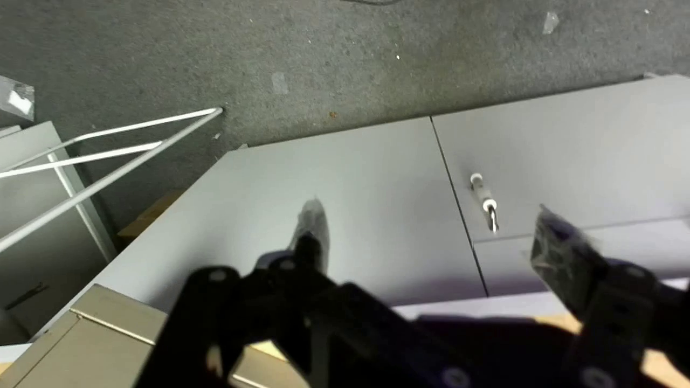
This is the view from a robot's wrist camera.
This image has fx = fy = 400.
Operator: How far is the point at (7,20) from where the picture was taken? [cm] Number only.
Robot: 128.2
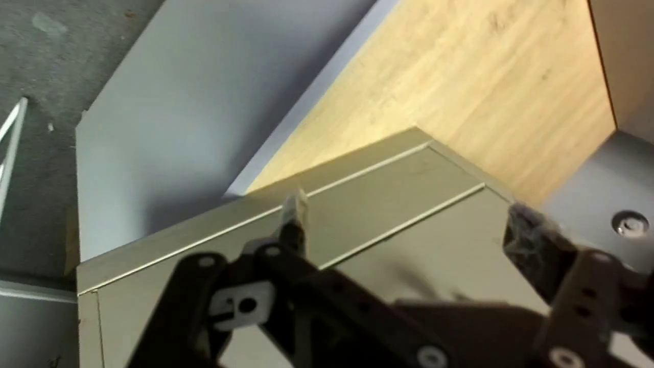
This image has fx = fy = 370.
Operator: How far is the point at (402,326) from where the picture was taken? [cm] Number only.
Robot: 7.5
